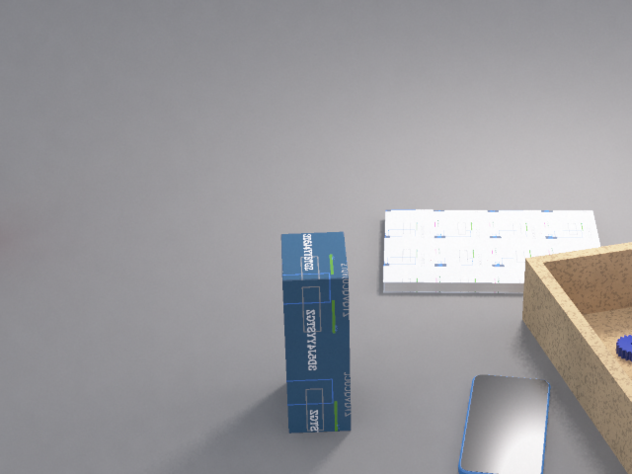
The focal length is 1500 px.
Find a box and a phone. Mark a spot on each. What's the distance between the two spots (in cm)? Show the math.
Box: at (316, 332), depth ≈ 136.5 cm
Phone: at (505, 426), depth ≈ 140.8 cm
Gap across the image ≈ 19.9 cm
Depth gap = 140.8 - 136.5 = 4.3 cm
Straight-line distance = √(gap across the image² + depth gap²) = √(19.9² + 4.3²) = 20.4 cm
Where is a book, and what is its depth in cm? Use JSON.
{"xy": [476, 247], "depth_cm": 169.2}
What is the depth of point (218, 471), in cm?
137.3
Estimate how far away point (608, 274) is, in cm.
156.6
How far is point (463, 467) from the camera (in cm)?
135.5
